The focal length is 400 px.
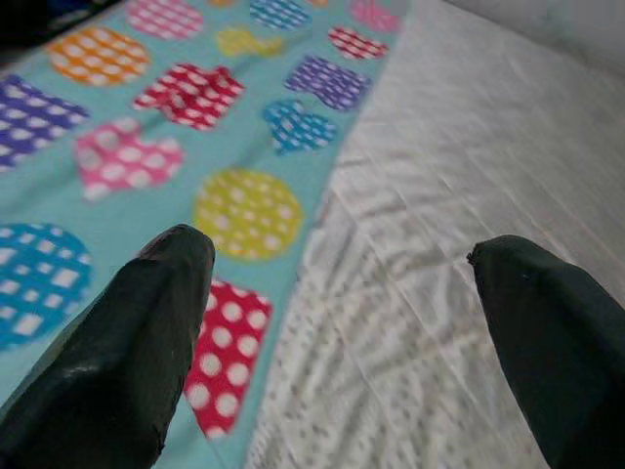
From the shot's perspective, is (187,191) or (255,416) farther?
(187,191)

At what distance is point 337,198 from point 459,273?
0.630ft

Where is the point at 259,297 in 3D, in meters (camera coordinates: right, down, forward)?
(-0.058, 0.071, 0.432)

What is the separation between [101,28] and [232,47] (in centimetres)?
20.9

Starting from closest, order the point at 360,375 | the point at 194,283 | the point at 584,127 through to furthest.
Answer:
1. the point at 194,283
2. the point at 360,375
3. the point at 584,127

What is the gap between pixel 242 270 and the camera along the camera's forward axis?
17.55 inches

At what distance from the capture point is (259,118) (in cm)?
60.7

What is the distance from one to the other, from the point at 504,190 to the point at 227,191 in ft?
1.512

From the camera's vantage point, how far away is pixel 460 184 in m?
0.648

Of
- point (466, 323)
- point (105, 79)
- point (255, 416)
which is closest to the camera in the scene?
point (255, 416)

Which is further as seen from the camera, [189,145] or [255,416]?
[189,145]

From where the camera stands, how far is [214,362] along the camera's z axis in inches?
14.92

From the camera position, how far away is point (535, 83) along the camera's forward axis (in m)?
0.962

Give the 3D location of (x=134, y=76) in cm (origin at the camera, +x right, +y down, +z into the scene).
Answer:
(-26.9, -23.3, 59.6)

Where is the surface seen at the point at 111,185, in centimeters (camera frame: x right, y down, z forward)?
(-23.8, -5.5, 46.9)

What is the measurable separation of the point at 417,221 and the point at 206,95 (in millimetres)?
370

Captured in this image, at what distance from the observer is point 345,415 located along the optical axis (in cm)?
38.6

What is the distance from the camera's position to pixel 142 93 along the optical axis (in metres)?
0.578

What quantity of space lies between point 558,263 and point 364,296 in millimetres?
402

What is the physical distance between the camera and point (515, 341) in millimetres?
83

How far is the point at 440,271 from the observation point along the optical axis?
1.726ft

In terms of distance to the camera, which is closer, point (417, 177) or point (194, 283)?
point (194, 283)

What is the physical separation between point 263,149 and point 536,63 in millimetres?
865
